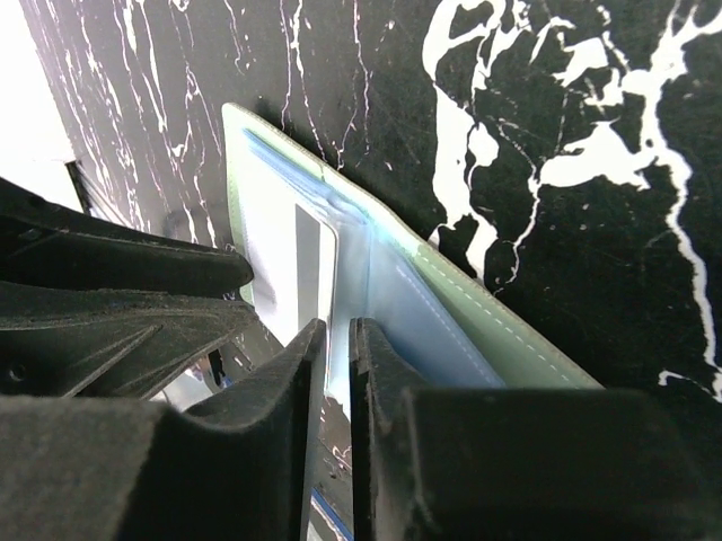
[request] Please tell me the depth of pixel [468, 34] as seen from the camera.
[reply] About 88 mm.
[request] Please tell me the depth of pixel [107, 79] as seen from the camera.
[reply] About 301 mm.
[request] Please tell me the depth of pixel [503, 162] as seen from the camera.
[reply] About 93 mm.
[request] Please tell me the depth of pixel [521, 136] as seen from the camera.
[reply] About 87 mm.
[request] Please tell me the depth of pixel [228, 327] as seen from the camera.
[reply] About 174 mm.
